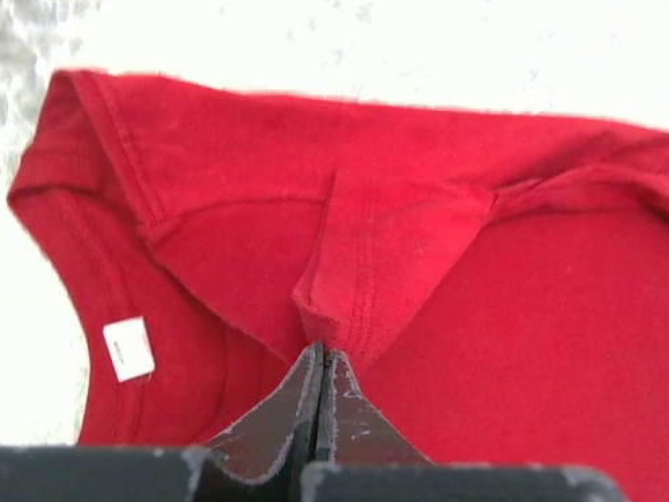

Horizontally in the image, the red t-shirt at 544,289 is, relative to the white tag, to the right.
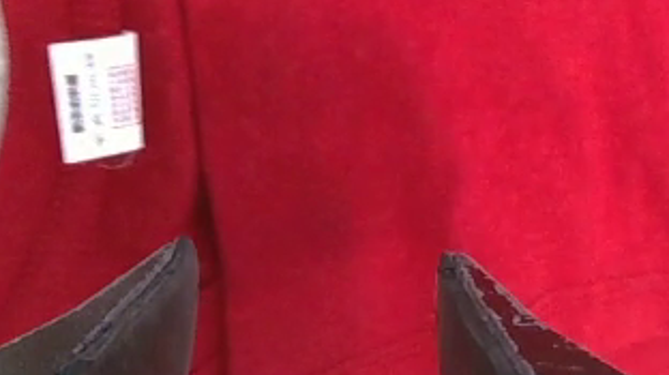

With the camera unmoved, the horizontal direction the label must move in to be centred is right.
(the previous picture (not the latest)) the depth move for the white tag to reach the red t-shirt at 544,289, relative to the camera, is farther
